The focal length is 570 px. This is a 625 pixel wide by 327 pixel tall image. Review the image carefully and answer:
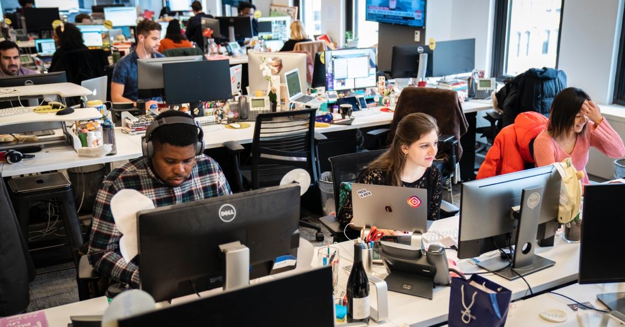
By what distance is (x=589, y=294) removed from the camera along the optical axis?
80.4 inches

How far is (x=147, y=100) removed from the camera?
4770mm

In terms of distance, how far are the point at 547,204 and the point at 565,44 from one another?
11.5ft

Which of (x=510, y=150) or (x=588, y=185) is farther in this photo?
(x=510, y=150)

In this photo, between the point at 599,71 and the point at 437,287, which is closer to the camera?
the point at 437,287

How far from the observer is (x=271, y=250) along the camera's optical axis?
167 centimetres

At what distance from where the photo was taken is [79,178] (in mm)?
4203

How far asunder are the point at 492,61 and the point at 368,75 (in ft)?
6.36

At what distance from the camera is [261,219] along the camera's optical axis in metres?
1.60

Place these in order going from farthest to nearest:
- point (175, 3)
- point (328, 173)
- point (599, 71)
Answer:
point (175, 3) > point (599, 71) > point (328, 173)

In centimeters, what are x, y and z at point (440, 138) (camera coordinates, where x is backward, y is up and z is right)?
(-397, 17, 90)

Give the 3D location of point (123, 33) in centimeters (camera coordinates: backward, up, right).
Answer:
(-927, 214, -310)

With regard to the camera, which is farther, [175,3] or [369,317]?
[175,3]

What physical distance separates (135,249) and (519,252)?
4.68 feet

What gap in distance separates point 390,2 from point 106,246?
596 centimetres

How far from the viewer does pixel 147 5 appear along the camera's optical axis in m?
13.2

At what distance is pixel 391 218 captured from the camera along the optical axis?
2.21 m

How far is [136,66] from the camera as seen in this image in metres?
4.92

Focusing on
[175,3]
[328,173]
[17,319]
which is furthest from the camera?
[175,3]

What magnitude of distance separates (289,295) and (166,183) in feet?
3.29

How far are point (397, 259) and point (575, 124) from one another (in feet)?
5.12

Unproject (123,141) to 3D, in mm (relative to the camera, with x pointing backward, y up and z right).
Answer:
(-3793, 145, -1265)

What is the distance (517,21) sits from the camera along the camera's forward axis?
5969 millimetres
